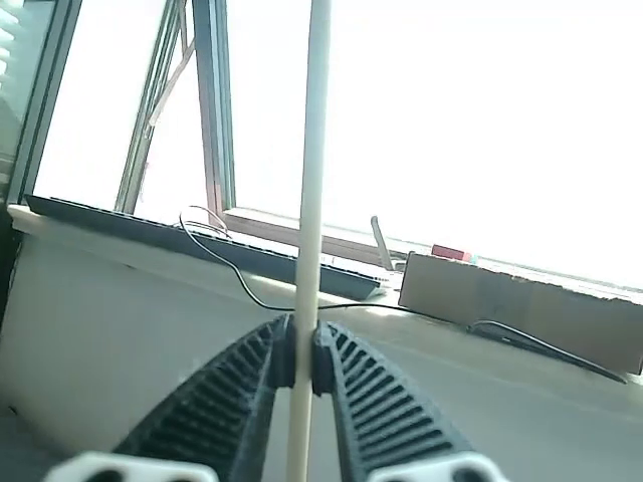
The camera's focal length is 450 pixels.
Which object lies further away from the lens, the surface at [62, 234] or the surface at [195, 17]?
surface at [195, 17]

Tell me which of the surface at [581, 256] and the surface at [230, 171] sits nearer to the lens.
surface at [581, 256]

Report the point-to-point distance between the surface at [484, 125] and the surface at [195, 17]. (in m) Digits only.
0.509

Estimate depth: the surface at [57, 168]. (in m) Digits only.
0.626

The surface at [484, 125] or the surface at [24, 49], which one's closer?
surface at [24, 49]

